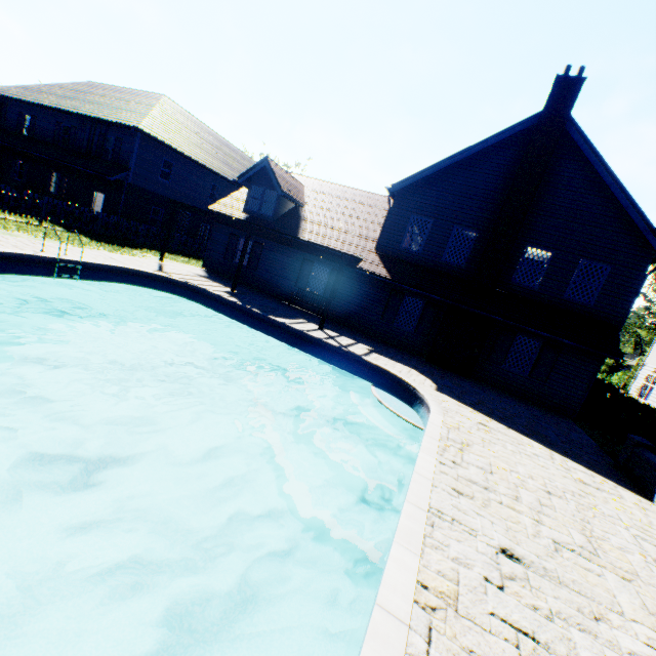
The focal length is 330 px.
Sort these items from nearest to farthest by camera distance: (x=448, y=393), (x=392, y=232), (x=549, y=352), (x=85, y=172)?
1. (x=448, y=393)
2. (x=549, y=352)
3. (x=392, y=232)
4. (x=85, y=172)

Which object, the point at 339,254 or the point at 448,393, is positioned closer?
the point at 448,393

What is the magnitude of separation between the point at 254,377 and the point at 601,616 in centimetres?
1118

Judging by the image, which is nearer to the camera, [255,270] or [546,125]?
[546,125]

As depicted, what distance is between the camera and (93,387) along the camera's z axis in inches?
349

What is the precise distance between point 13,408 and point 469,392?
12.9 m

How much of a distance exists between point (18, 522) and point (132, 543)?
1663mm

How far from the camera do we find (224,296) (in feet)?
44.4

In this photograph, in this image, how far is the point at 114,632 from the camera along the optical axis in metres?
4.08

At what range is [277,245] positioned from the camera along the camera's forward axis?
18016 millimetres

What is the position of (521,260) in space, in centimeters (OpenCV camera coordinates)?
(807, -280, 1370)

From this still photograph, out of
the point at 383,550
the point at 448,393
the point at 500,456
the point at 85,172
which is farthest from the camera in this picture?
the point at 85,172

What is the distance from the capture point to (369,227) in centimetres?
1809

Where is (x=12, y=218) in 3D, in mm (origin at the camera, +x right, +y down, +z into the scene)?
(-14549, -5039, 15141)

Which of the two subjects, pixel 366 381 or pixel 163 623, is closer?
pixel 163 623

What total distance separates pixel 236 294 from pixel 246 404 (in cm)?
643

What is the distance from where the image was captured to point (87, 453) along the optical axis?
665 centimetres

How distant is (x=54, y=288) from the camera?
10891mm

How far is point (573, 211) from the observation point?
13000mm

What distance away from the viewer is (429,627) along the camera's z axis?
9.19 feet

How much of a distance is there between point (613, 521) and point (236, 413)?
8.97 meters

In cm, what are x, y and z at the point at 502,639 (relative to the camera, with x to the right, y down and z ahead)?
(156, 277, 293)

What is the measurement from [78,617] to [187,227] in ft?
90.9
